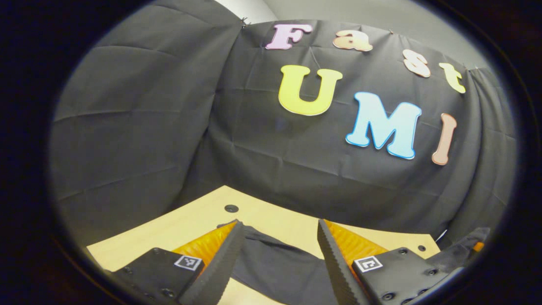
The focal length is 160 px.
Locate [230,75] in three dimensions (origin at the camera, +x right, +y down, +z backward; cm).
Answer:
(-31.3, -65.2, -100.3)

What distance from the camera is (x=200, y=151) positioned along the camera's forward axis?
126.8cm

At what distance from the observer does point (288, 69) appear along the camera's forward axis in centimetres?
76.1

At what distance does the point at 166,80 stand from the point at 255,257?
112.7cm

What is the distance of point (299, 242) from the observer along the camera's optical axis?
0.45 metres

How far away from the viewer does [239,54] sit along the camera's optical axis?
37.19 inches

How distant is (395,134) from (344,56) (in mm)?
524

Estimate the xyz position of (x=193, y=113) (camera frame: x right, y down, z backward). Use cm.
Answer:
(-60.4, -33.5, -106.3)

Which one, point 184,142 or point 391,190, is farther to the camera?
point 184,142

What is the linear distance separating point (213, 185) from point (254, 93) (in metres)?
0.88

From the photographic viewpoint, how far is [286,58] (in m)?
0.77

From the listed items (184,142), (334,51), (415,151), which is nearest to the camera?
(415,151)

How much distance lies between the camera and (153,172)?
0.85 meters

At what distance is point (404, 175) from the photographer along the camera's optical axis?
0.55 metres

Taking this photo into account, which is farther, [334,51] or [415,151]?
[334,51]

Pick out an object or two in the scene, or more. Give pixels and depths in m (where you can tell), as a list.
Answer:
- jeans (283,276)
- table (189,222): 0.453 m

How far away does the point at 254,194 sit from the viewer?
96.0cm

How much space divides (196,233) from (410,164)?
96.4 centimetres
